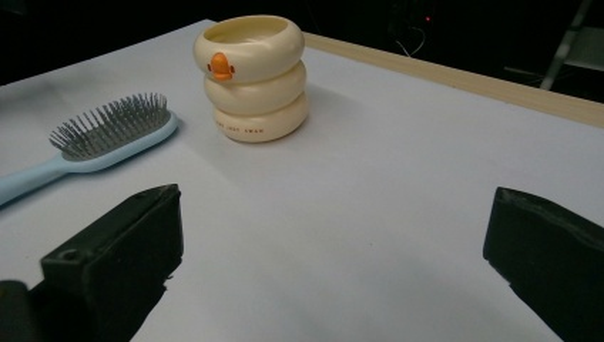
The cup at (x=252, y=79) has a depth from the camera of 0.265m.
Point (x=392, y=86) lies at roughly 0.381m from the camera.
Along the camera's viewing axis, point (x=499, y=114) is 0.318m out.
